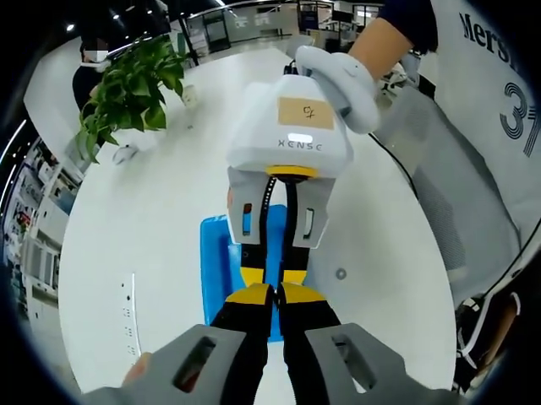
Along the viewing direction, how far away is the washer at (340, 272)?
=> Close to 22.5 cm.
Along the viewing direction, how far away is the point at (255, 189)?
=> Close to 13.7 cm.
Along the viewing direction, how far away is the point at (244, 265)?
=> Close to 14.4 cm.
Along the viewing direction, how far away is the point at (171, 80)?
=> Close to 31.5 cm.
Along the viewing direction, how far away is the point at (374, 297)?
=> Close to 19.7 cm.
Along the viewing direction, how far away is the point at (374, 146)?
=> Close to 34.4 cm.
